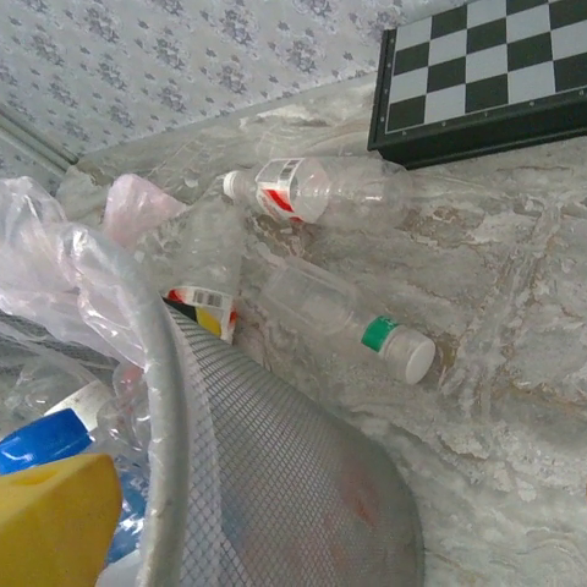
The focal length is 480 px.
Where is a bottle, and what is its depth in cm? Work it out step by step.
Position in the image: (303, 294)
Edge pixels: (335, 350), (360, 298)
Size in pixels = sqrt((360 - 335)^2 + (350 - 298)^2) = 58 px
Actual size ≈ 5.0 cm
Depth = focal length * actual size / size in pixels = 480 * 5.0 / 58 = 41.4 cm
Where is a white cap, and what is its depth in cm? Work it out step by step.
Position in the image: (410, 351)
Edge pixels: (386, 342), (430, 366)
Size in pixels = sqrt((430 - 386)^2 + (366 - 342)^2) = 50 px
Actual size ≈ 4.1 cm
Depth = focal length * actual size / size in pixels = 480 * 4.1 / 50 = 39.4 cm
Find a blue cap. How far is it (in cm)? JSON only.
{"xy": [56, 437], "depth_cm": 17.5}
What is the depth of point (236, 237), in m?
0.573
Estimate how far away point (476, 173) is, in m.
0.461
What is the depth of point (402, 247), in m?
0.462
